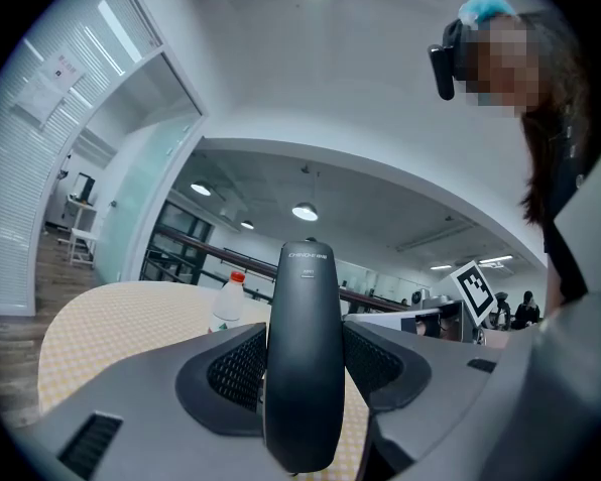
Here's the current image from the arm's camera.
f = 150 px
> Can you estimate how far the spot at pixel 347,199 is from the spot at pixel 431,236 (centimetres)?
319
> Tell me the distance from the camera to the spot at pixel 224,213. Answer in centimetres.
426
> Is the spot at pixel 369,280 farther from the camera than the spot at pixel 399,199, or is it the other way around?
spot at pixel 369,280
